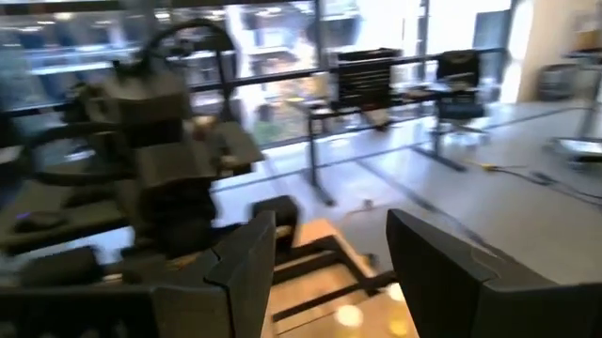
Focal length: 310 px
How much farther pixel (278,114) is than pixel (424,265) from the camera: 3.77 m.
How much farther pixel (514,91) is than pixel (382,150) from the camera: 0.87 m.
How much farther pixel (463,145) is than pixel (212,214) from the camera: 3.21 m.
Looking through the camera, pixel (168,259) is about 0.22 m away.
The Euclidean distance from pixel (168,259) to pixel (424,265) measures 0.20 m.
